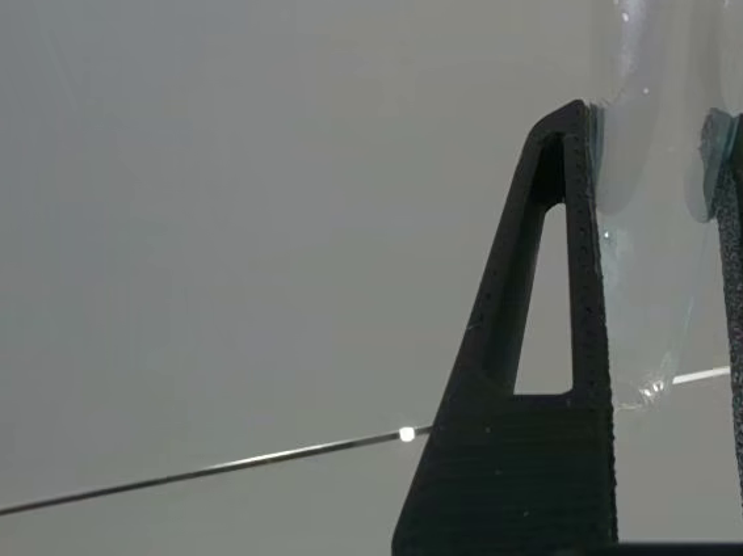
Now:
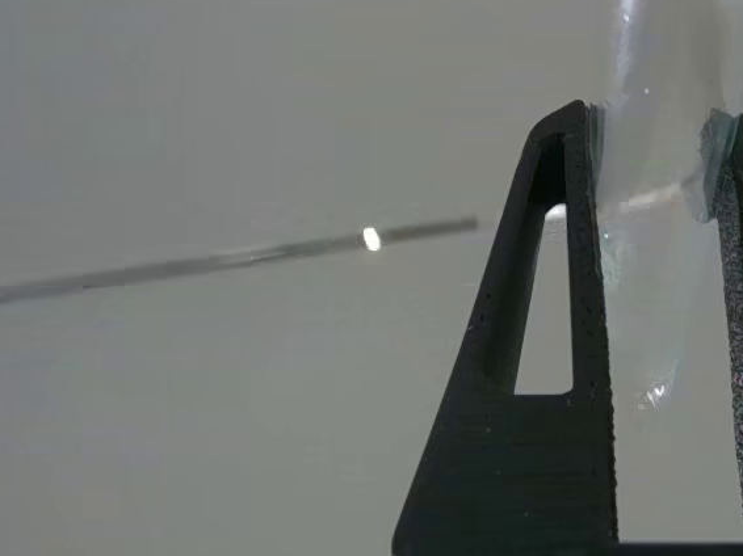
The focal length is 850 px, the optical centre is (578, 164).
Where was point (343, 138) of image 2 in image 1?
[359, 338]
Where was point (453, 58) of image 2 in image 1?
[460, 260]
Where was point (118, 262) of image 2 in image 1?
[145, 467]
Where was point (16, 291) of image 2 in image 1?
[47, 500]
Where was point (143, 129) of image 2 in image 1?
[177, 336]
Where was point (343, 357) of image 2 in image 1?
out of view
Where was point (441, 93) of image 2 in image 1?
[450, 293]
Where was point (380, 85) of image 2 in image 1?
[393, 288]
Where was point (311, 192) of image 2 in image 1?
[329, 391]
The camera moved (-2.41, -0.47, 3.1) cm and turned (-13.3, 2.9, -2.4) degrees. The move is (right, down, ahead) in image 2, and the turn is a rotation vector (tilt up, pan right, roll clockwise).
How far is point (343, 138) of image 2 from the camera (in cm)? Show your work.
Match in image 1: (359, 338)
Lens distortion: small
With the camera's turn undone = (359, 338) rotated by (13.3, -2.9, 2.4) degrees = (314, 129)
Disparity in x = 314 - 343 = -29 px
Pixels from centre = 314 - 578 = -264 px
Depth = (focal length * move right - pixels from centre * move ahead) / disparity = (850 * (-2.41) - (-264) * 3.1) / (-29) = (-2048.5 - (-818.4)) / (-29) = -1230.1 / (-29) = 42.4 cm
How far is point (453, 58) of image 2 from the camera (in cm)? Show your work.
Match in image 1: (460, 260)
Lens distortion: small
With the camera's turn undone = (460, 260) rotated by (13.3, -2.9, 2.4) degrees = (416, 56)
Disparity in x = 416 - 453 = -37 px
Pixels from centre = 416 - 578 = -162 px
Depth = (focal length * move right - pixels from centre * move ahead) / disparity = (850 * (-2.41) - (-162) * 3.1) / (-37) = (-2048.5 - (-502.2)) / (-37) = -1546.3 / (-37) = 41.8 cm
